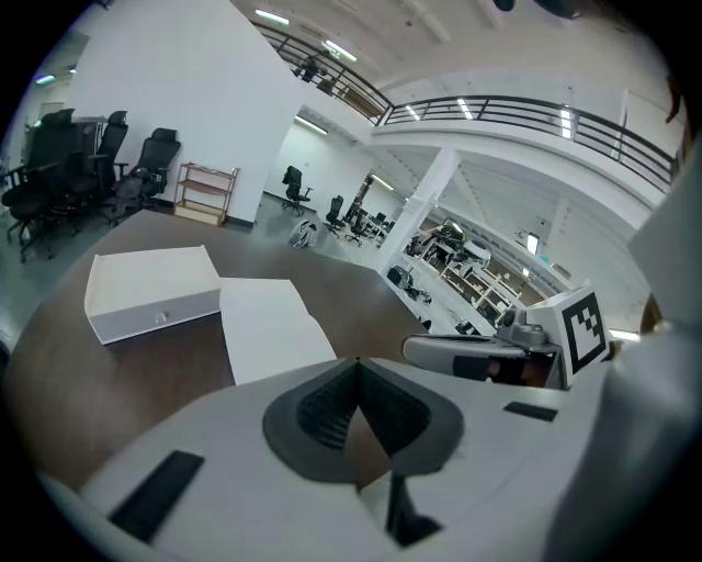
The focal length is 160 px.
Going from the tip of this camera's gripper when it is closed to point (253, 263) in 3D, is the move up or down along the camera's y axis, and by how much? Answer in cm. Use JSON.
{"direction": "up", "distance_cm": 10.0}

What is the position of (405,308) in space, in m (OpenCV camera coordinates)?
(0.266, 0.158, 0.818)

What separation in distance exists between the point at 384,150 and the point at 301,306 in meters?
5.321

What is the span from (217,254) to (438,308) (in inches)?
111.46

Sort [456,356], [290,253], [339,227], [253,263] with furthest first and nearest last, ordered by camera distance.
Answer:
[339,227], [290,253], [253,263], [456,356]

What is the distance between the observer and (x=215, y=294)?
267 mm

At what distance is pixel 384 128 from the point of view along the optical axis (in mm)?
2991

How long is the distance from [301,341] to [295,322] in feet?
0.196

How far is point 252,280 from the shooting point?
43.4 cm

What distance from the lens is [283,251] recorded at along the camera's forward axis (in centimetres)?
66.8

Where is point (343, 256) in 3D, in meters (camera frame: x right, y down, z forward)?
(-0.216, -0.500, 3.773)

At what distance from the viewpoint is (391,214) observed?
6.341m

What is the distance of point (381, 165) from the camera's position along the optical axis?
527.4 cm

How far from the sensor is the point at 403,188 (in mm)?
5624

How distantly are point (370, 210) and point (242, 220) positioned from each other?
4.864 m

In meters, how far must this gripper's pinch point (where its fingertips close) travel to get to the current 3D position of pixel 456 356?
0.081

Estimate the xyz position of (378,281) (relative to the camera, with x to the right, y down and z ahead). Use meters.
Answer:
(0.146, 0.020, 0.936)

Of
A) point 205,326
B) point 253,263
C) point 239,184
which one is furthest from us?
point 239,184

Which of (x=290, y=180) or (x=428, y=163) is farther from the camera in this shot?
(x=290, y=180)

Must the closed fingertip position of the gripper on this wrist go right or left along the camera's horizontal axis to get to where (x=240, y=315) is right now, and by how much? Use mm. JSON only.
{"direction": "left", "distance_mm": 261}

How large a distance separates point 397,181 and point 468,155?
435.3cm

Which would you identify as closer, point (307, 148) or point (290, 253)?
point (290, 253)

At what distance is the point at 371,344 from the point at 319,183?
220.38 inches

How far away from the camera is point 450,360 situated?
4.78 inches

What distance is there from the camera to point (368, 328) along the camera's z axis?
53.2 centimetres

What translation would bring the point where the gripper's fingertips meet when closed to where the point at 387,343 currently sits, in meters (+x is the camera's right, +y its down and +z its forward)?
(0.106, 0.161, 0.410)

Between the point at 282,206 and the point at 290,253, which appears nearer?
the point at 290,253
